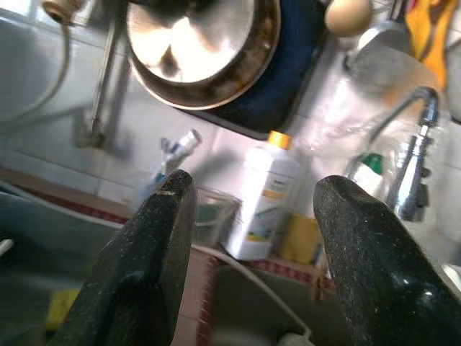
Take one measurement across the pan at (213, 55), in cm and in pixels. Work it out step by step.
Actual size ≈ 24.0 cm
Endpoints: (132, 55), (272, 55)
Size in the image = 272 − 132 = 140 px
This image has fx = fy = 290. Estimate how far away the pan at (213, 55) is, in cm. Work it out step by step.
Distance from the camera = focal length × actual size ÷ size in the image = 290 × 24.0 ÷ 140 = 49.7 cm
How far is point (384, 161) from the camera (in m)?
0.538
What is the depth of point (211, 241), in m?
0.489
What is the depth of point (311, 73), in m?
0.539
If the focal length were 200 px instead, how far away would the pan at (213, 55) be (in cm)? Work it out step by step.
Distance from the camera = focal length × actual size ÷ size in the image = 200 × 24.0 ÷ 140 = 34.3 cm
